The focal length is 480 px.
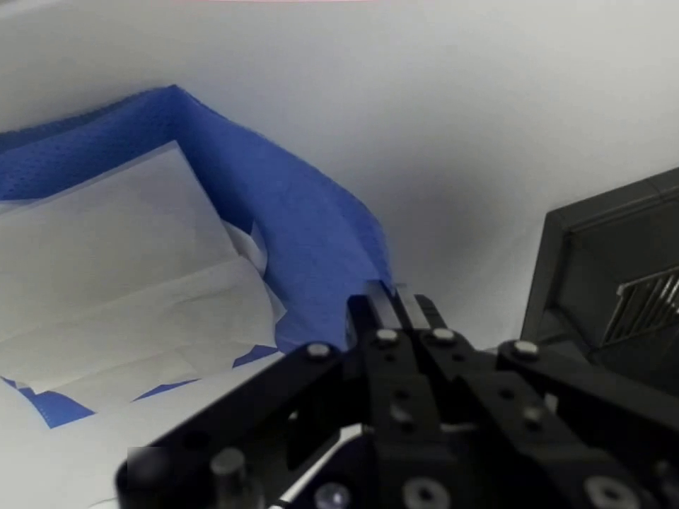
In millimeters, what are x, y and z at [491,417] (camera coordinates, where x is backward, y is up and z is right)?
(-93, -30, 28)

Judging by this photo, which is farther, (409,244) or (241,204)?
(409,244)

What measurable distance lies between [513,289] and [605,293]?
99 millimetres

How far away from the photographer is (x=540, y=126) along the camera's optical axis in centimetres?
30.7

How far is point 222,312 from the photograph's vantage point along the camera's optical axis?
301mm

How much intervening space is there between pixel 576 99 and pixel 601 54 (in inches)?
1.03

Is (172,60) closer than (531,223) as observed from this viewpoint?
Yes

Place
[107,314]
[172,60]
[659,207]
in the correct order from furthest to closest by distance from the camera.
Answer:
[659,207]
[107,314]
[172,60]

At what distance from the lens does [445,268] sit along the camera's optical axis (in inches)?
15.16

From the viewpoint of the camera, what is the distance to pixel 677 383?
1.199 feet

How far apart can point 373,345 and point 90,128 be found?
6.79 inches

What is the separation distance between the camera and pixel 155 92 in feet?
0.701

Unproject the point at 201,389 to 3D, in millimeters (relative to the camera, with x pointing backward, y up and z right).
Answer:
(-395, -113, -115)

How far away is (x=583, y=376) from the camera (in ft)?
0.375

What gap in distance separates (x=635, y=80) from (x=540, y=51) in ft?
0.250

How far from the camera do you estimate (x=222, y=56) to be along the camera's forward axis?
0.216 metres

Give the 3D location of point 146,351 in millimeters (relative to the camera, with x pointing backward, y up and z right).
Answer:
(-305, -63, -126)

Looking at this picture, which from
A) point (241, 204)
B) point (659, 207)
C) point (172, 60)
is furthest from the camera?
point (659, 207)

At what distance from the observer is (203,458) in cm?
8.5

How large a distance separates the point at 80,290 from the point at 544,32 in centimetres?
28.5

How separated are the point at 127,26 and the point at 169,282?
13.8 cm

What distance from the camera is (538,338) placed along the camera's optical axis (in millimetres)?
455
